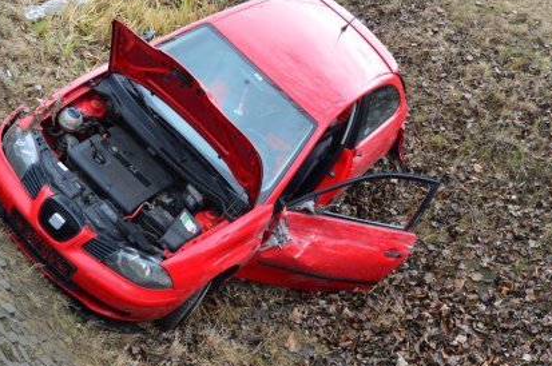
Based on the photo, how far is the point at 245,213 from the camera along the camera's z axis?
17.6 feet

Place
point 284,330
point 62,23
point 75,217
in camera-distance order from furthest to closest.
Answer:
point 62,23, point 284,330, point 75,217

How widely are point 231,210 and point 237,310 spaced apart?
1.08 m

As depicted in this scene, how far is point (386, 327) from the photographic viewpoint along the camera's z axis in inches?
255

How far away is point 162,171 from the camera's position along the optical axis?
5553mm

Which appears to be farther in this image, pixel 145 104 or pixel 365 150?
pixel 365 150

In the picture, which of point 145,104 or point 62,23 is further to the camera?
point 62,23

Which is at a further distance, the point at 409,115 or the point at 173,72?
the point at 409,115

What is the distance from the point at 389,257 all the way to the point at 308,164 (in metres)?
1.01

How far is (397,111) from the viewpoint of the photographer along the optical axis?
728 centimetres

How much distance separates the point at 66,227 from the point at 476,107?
208 inches

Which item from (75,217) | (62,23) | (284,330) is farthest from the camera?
(62,23)

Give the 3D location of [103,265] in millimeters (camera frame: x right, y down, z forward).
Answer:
(-1093, 521, 4963)

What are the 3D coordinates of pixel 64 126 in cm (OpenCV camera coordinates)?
(-152, -41, 561)

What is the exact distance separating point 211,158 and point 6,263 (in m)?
1.55

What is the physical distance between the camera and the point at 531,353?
6.42m

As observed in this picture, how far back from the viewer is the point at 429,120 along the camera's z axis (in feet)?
28.4

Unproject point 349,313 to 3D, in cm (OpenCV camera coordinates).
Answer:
(61, 108, 648)

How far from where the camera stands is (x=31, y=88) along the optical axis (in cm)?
733

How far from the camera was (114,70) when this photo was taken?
562 centimetres

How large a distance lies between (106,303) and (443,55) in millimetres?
5884

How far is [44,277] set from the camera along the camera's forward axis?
518 centimetres

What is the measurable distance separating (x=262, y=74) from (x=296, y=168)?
36.1 inches
